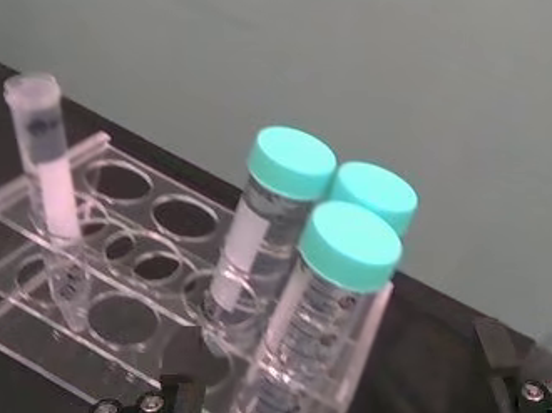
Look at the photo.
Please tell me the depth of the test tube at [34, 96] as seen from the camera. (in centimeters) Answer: 23.1 centimeters
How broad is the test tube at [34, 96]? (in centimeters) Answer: 1.6 centimeters
